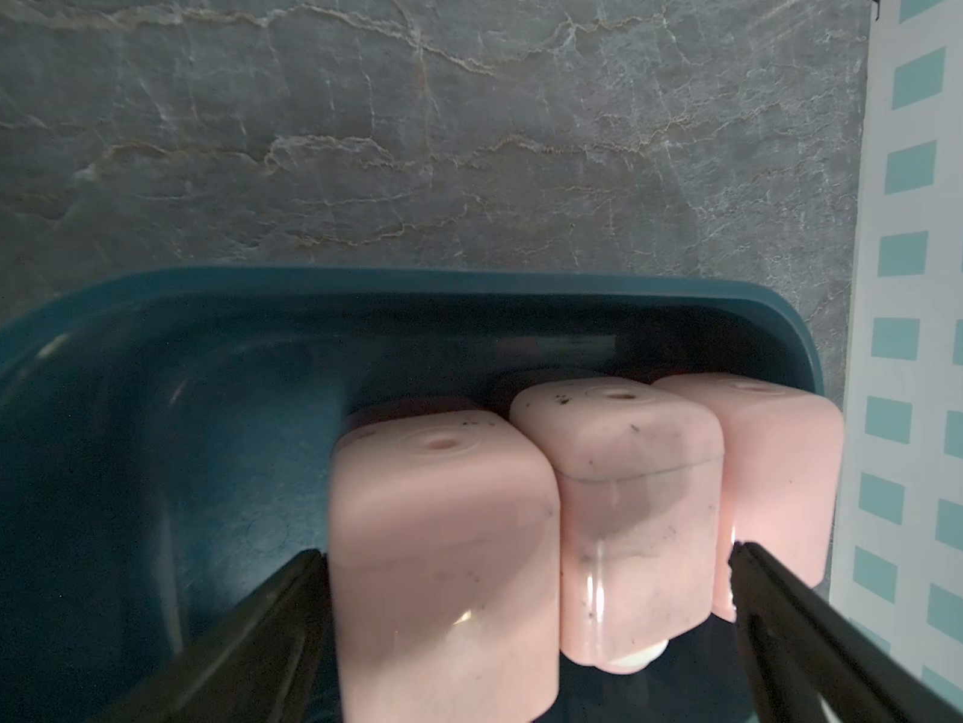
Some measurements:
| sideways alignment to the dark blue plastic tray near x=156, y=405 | left by 114 mm |
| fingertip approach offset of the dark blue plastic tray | 40 mm |
